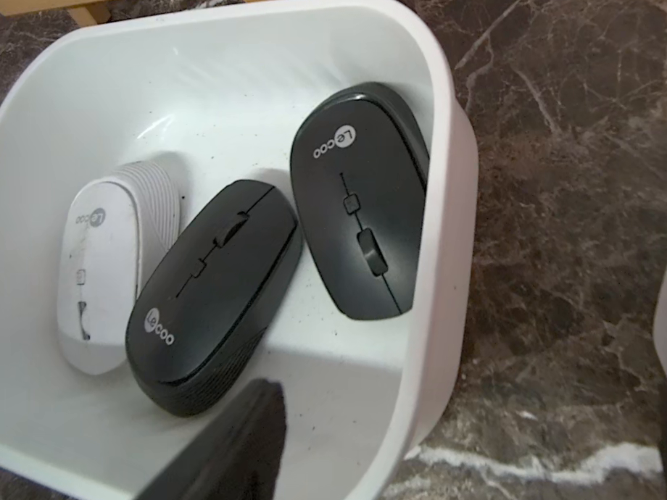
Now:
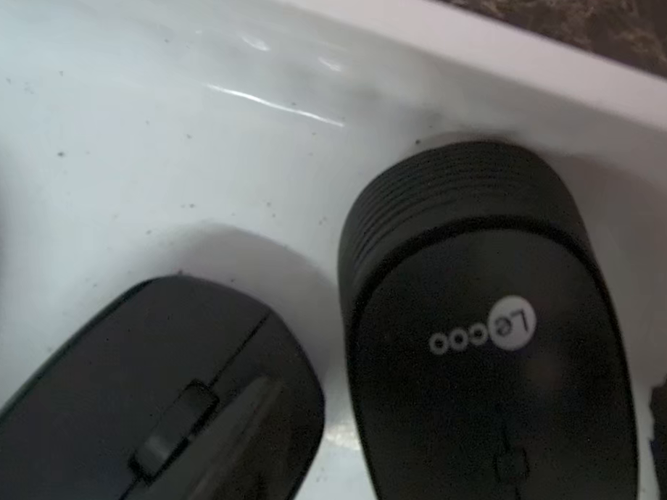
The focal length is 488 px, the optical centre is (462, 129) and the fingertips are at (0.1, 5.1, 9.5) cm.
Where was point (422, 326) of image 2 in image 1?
[311, 147]
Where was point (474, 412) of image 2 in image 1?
[333, 180]
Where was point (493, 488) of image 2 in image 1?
[346, 218]
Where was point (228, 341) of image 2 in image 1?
[254, 197]
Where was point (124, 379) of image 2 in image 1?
[215, 214]
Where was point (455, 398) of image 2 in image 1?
[326, 175]
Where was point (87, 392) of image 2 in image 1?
[203, 221]
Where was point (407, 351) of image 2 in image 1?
[307, 160]
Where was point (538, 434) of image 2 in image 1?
[363, 186]
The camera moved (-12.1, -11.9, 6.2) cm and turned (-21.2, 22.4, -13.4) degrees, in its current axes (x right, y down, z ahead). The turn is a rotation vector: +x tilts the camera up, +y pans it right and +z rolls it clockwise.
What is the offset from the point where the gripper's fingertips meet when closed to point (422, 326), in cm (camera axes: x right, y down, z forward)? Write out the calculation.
Match in image 1: (311, 147)
Lens distortion: small
With the camera's turn undone = (311, 147) rotated by (21.2, -22.4, 13.4) degrees = (58, -138)
Shift in y = -138 - 326 = -464 px
Pixels from centre = -138 - 129 = -267 px
Depth = (focal length · move down - pixels from centre · move ahead) / shift = (488 · (-11.9) - (-267) · 6.2) / (-464) = (-5807.2 - (-1655.4)) / (-464) = -4151.8 / (-464) = 8.9 cm
Right of the camera ≈ -0.7 cm
Down from the camera ≈ 3.4 cm
Offset = (right, down, depth) - fingertips = (-0.7, 3.4, 8.9) - (0.1, 5.1, 9.5) = (-0.8, -1.7, -0.6) cm
Would the fingertips close on that exact spot? maybe
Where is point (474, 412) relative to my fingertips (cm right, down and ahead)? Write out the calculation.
Match in image 1: (333, 180)
Lens distortion: small
With the camera's turn undone = (333, 180) rotated by (21.2, -22.4, 13.4) degrees = (91, -82)
Shift in y = -82 - 412 = -494 px
Pixels from centre = -82 - 129 = -211 px
Depth = (focal length · move down - pixels from centre · move ahead) / shift = (488 · (-11.9) - (-211) · 6.2) / (-494) = (-5807.2 - (-1308.2)) / (-494) = -4499 / (-494) = 9.1 cm
Right of the camera ≈ 0.2 cm
Down from the camera ≈ 4.9 cm
Offset = (right, down, depth) - fingertips = (0.2, 4.9, 9.1) - (0.1, 5.1, 9.5) = (0.1, -0.2, -0.4) cm
Would the fingertips close on that exact spot? yes
